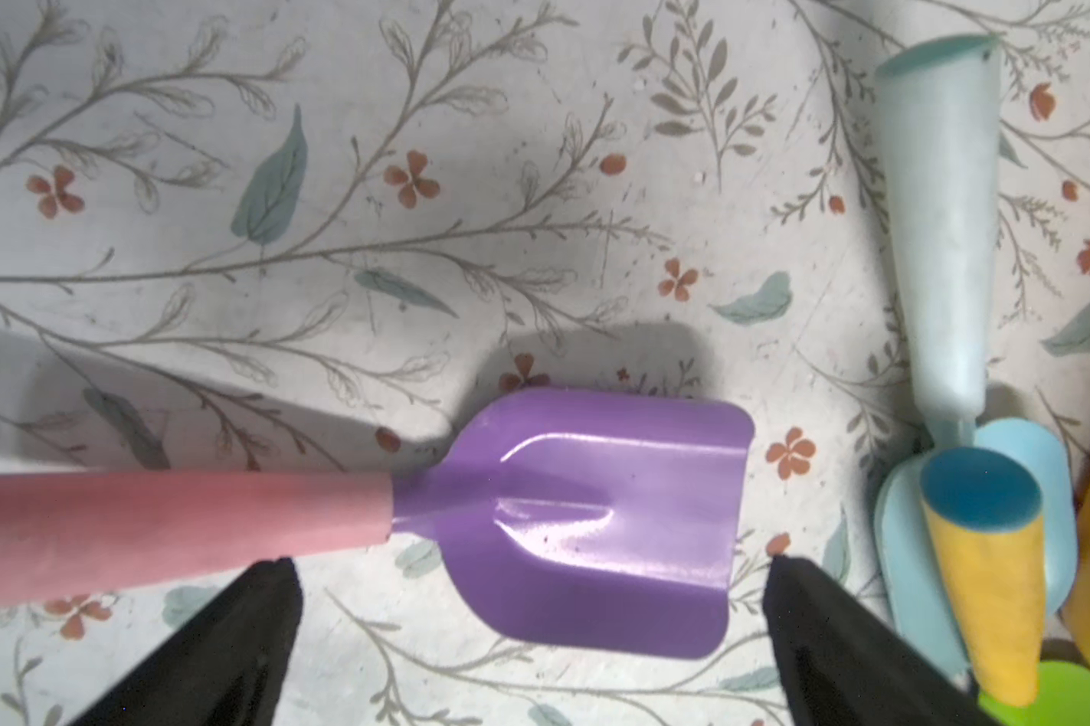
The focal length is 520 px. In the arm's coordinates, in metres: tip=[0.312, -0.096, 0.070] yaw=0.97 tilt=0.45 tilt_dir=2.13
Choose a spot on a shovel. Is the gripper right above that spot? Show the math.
Shovel: at (579, 502)
Spot straight below the gripper: (490, 473)
Offset right in the picture ≈ 0.025 m
Offset up in the picture ≈ -0.008 m
Picture right, in the arm's axes = (cos(yaw), sin(yaw)) = (cos(0.97), sin(0.97)) = (0.565, 0.825)
Picture up, in the arm's axes = (-sin(yaw), cos(yaw)) = (-0.825, 0.565)
Move = offset right × picture right + offset up × picture up = 0.025 × (0.565, 0.825) + (-0.008) × (-0.825, 0.565) = (0.021, 0.016) m
New position = tip + move = (0.312, -0.096) + (0.021, 0.016) = (0.333, -0.080) m
Length of the move = √(0.021² + 0.016²) = 0.026 m
Lined up (within 0.02 m)? 0.026 ≥ 0.02, so no
